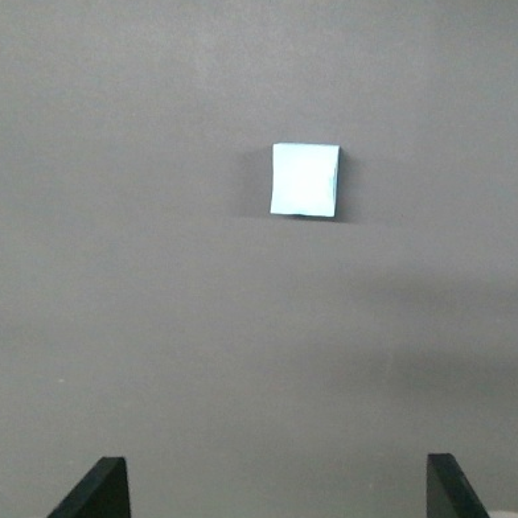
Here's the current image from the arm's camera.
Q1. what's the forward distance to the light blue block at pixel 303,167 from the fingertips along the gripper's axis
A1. 35.0cm.

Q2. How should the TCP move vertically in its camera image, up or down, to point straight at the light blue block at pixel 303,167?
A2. Up.

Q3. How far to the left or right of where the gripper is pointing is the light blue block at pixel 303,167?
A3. 0.1cm to the right.

